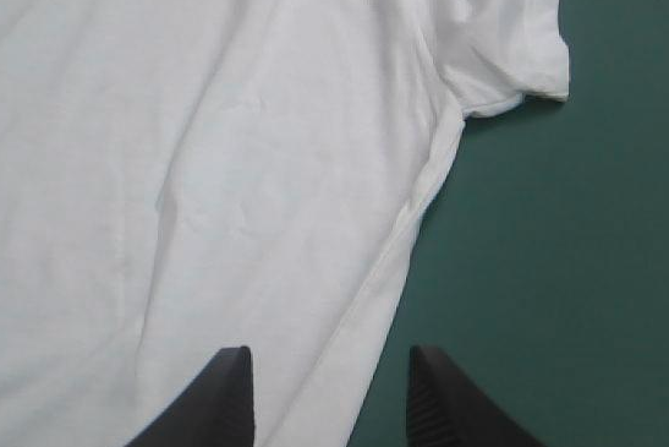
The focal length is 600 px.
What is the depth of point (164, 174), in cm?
32.4
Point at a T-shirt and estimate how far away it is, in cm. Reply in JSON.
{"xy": [191, 161], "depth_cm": 32.6}
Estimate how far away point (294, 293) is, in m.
0.292
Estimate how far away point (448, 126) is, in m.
0.329
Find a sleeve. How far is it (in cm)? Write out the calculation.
Location: (487, 17)
Edges: (426, 42), (559, 33)
Size in pixels = sqrt((559 - 426)^2 + (42 - 33)^2) = 133 px
True size: about 7.7 cm
Depth = focal length * true size / size in pixels = 600 * 7.7 / 133 = 34.7 cm
